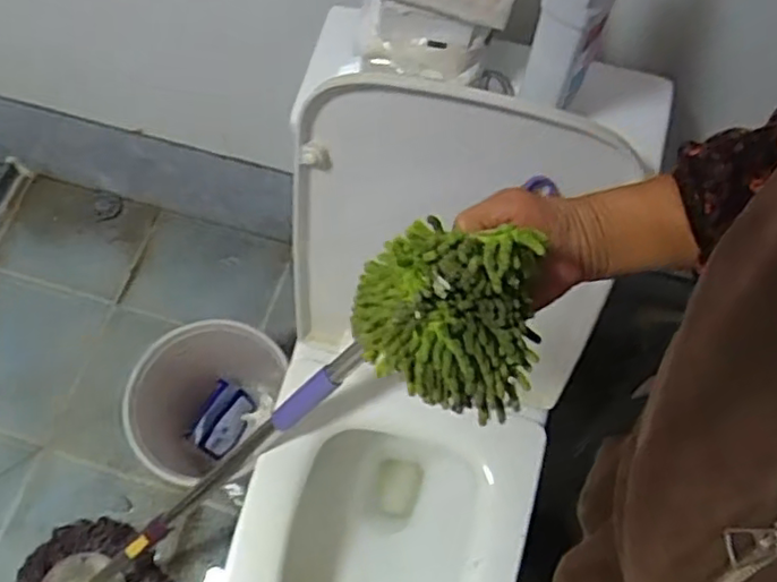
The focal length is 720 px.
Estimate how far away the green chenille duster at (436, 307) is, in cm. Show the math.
Edges: (431, 215), (431, 405)
Actual size ≈ 11.9 cm
Apparent size = 405 - 215 = 190 px
Depth = focal length · actual size / apparent size = 720 · 11.9 / 190 = 45.1 cm
